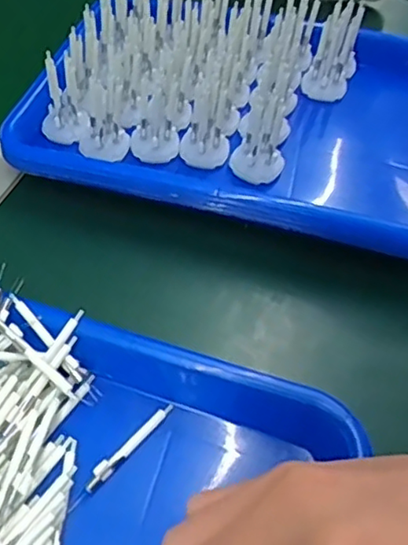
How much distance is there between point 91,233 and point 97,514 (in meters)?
0.182

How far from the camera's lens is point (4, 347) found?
323 mm

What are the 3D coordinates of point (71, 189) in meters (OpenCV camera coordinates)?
(-0.094, -0.059, 0.421)

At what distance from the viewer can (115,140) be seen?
1.406 ft

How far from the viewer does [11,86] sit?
2.393ft

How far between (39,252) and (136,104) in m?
0.139

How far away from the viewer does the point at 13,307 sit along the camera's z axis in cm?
33.1

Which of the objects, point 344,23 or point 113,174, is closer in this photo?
point 113,174

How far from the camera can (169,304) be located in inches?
15.45

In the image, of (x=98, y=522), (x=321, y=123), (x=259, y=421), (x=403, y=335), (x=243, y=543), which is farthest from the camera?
(x=321, y=123)

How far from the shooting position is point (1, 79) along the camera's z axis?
2.370 feet

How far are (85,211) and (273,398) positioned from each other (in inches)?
7.18

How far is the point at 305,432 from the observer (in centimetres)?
32.8

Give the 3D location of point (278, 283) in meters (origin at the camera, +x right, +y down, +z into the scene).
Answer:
(0.047, 0.006, 0.407)

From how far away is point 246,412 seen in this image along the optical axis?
333 millimetres

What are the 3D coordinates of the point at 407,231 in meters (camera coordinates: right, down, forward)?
(0.121, -0.026, 0.384)

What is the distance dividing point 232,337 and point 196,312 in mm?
28

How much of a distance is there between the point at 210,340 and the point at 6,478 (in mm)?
140

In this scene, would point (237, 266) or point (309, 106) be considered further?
point (309, 106)

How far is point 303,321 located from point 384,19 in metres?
0.377

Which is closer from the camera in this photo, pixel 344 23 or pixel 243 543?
pixel 243 543

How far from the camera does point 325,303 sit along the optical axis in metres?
0.404

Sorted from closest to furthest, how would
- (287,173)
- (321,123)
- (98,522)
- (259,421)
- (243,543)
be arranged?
(243,543) < (98,522) < (259,421) < (287,173) < (321,123)
